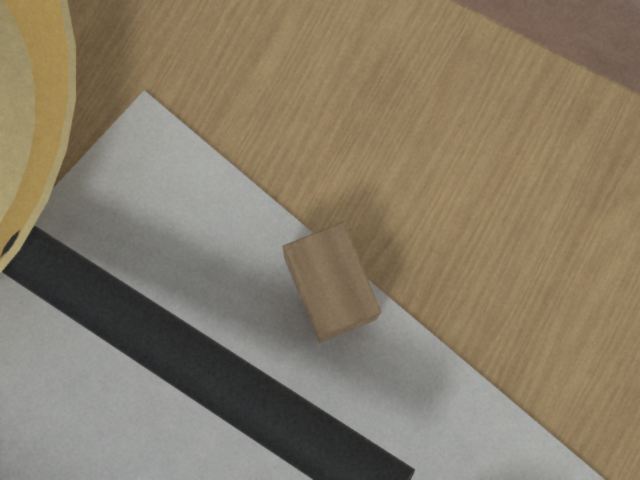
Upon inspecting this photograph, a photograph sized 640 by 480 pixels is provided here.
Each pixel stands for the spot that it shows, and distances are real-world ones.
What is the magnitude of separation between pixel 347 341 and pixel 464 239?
0.066m

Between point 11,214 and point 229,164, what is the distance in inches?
3.61

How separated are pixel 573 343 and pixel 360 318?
97mm

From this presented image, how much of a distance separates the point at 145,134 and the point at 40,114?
0.044 meters

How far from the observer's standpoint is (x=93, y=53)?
0.438 meters

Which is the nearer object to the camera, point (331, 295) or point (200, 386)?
point (200, 386)

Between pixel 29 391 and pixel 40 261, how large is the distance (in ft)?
0.216

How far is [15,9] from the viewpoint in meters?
0.433

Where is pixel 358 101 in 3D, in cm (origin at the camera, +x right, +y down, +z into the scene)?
(1.7, -6.0, 43.5)

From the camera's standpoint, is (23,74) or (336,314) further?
(23,74)

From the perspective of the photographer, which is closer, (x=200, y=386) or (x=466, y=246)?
(x=200, y=386)

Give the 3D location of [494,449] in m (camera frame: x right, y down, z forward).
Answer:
(0.071, 0.085, 0.407)

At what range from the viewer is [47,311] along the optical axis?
0.416 meters

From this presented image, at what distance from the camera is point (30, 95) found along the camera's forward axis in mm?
431

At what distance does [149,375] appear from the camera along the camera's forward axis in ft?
1.350

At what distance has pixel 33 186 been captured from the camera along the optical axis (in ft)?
1.310

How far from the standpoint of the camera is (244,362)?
1.180 ft

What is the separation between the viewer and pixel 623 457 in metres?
0.410

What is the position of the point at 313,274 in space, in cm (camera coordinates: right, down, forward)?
(-0.2, 1.3, 38.6)

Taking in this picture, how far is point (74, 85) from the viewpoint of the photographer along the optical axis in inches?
15.31

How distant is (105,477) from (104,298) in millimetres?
83

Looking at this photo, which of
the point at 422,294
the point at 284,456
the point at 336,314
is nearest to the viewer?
the point at 284,456

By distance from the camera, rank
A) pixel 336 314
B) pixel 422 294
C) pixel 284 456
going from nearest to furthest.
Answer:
pixel 284 456 < pixel 336 314 < pixel 422 294
